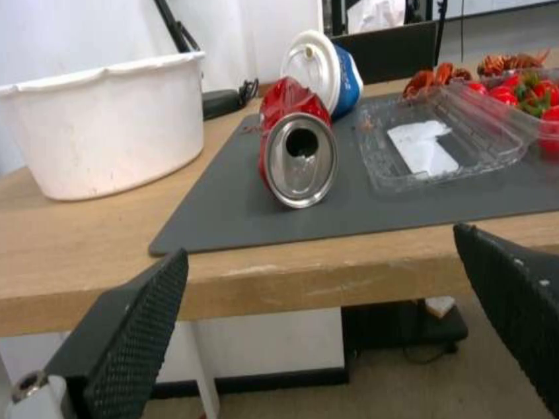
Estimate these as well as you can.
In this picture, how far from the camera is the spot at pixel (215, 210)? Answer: Depth: 0.275 m.
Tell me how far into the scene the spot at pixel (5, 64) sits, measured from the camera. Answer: 0.818 m from the camera.
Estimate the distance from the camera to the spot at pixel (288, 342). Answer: Looks like 1.038 m.
